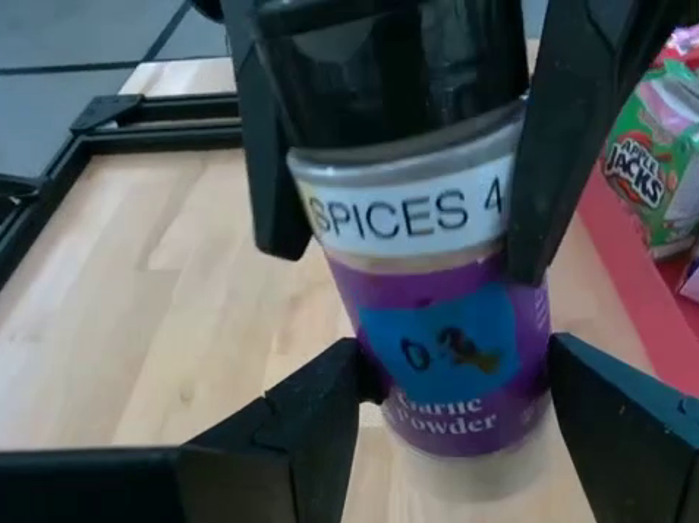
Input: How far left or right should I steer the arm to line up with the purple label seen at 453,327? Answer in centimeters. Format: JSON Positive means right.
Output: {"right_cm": -0.2}
